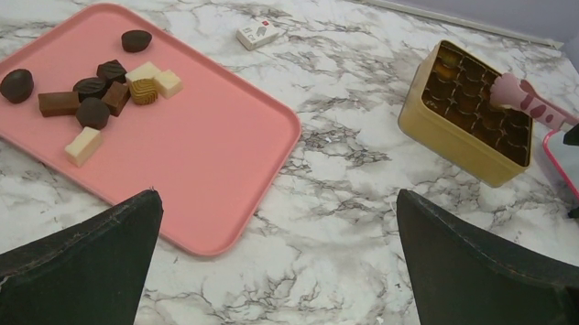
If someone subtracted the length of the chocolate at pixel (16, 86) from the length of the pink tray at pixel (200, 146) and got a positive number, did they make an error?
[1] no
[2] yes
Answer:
1
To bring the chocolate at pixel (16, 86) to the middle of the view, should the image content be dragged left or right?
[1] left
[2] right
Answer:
2
